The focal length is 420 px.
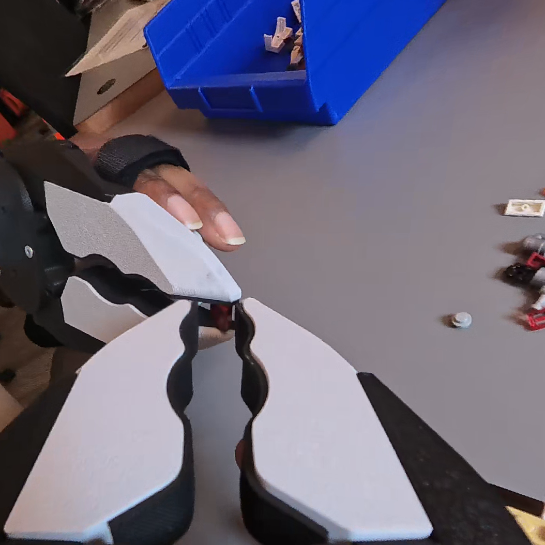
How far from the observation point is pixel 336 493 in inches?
2.60

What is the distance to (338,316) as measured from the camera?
24.1 centimetres

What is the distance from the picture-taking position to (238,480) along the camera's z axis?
19.7 cm

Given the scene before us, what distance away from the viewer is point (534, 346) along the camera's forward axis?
191 millimetres

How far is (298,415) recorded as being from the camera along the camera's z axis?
82mm

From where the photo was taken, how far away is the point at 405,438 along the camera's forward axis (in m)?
0.08

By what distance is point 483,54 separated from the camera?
342 millimetres

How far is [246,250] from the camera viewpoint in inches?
12.33

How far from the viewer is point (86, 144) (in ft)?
2.00
